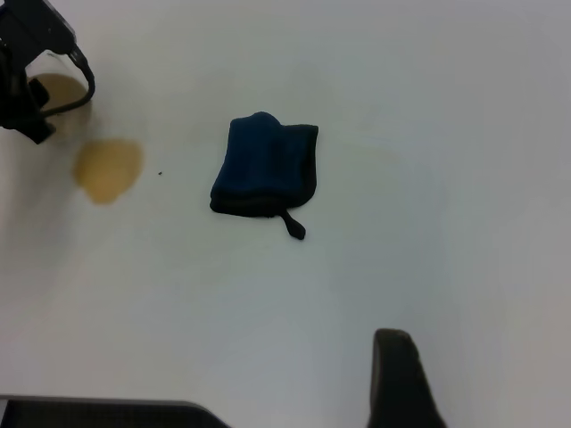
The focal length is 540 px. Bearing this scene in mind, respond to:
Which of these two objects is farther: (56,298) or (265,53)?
(265,53)

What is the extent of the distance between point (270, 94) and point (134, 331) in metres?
0.32

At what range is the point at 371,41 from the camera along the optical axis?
68.1 cm

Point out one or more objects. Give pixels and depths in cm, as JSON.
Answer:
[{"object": "stain", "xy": [107, 169], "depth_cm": 60.5}, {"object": "rag", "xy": [264, 169], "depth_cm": 56.4}]

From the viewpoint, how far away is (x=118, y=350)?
0.49 m

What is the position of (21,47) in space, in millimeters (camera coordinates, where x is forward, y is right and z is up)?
(499, -236, 156)

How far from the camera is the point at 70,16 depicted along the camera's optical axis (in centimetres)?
75.9

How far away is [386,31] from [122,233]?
16.11 inches

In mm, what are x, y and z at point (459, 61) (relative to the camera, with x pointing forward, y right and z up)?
(646, 212, 185)

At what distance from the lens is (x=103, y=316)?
1.665 feet

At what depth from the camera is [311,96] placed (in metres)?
0.64

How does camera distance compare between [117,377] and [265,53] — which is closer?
[117,377]

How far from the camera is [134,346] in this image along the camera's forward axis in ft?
1.60

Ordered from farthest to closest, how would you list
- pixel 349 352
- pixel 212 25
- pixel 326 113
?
pixel 212 25 → pixel 326 113 → pixel 349 352

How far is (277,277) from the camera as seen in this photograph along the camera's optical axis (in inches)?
20.19

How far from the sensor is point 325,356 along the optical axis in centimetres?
46.7

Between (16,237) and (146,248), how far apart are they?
5.51 inches

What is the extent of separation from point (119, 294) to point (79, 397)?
97 mm
